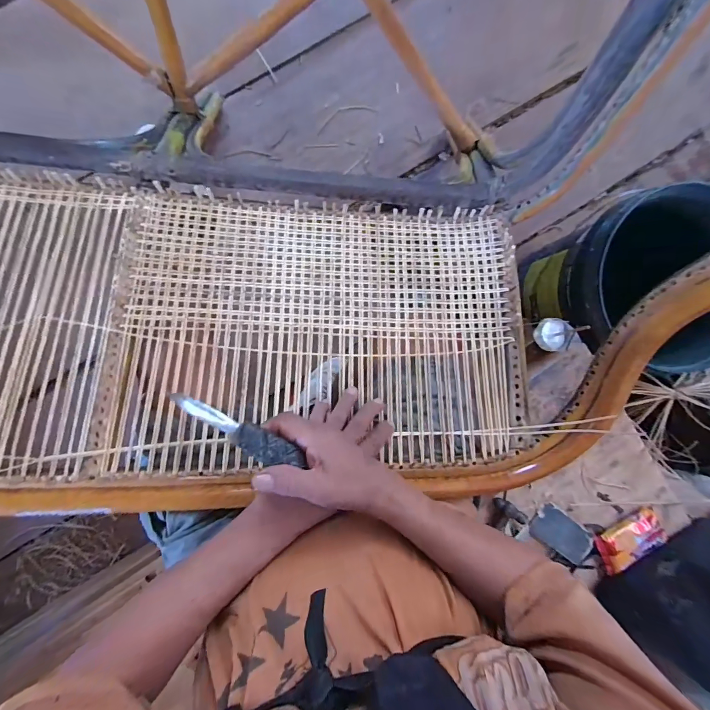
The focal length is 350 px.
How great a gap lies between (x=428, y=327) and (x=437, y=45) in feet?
2.376

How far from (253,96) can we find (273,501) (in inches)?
31.54

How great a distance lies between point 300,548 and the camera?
331 mm

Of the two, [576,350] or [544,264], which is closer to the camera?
[576,350]

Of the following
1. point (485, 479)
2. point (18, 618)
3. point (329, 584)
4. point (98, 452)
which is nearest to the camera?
point (329, 584)

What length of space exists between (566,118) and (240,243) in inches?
17.33

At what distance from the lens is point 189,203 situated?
48.4 cm

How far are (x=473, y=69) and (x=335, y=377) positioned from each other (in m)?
0.806

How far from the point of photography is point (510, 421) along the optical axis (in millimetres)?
447

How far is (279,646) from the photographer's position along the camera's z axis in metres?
0.269

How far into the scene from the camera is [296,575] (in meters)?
0.311

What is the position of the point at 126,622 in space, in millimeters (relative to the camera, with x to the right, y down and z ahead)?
(-182, 213, 281)

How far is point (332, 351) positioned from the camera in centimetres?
45.5

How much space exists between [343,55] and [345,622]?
996 millimetres

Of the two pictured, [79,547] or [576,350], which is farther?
[79,547]

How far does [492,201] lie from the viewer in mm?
521

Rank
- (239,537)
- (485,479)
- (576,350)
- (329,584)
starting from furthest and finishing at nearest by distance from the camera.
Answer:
(576,350)
(485,479)
(239,537)
(329,584)

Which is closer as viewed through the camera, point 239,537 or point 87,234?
point 239,537

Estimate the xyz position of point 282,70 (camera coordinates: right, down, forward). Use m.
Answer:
(-0.153, -0.598, 0.742)

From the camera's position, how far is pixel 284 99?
2.468ft

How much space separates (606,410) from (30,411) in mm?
653

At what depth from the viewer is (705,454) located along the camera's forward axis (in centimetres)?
78.3

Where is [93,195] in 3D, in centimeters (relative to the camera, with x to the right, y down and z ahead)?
(-34.6, -21.2, 46.8)
